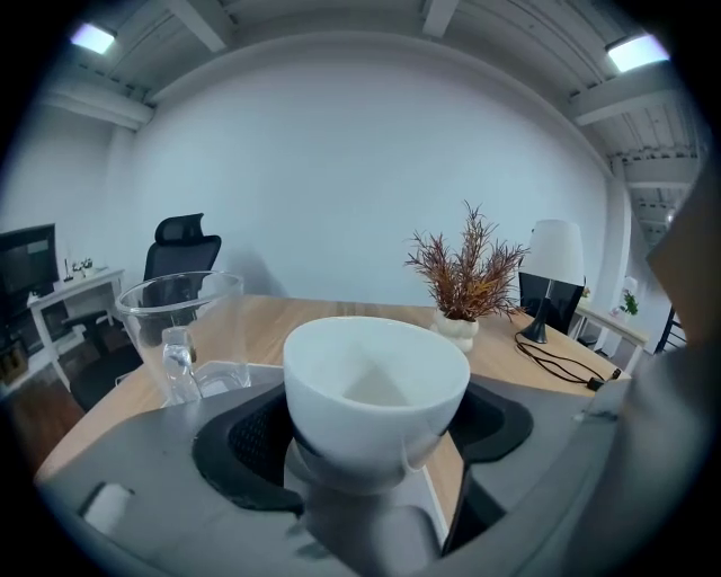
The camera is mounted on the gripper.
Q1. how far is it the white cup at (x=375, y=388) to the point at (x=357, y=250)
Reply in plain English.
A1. Just about 94.4 cm.

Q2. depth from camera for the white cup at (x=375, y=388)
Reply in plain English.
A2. I'd say 10.5 cm.

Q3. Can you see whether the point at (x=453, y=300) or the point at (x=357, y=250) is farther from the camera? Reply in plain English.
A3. The point at (x=357, y=250) is deeper.

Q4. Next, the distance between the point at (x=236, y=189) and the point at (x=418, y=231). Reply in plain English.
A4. About 120.4 cm.

